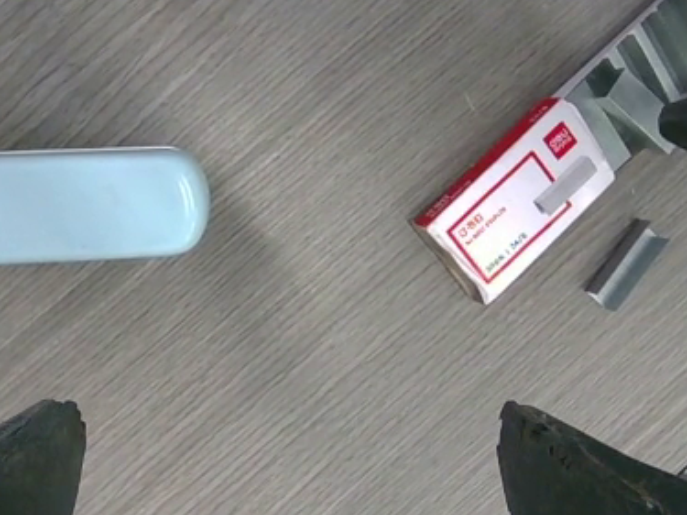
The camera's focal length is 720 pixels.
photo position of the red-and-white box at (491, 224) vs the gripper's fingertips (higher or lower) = Higher
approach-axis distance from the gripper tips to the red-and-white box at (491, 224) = 110mm
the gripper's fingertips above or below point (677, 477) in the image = Above
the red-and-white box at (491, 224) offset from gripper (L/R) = Right 71mm
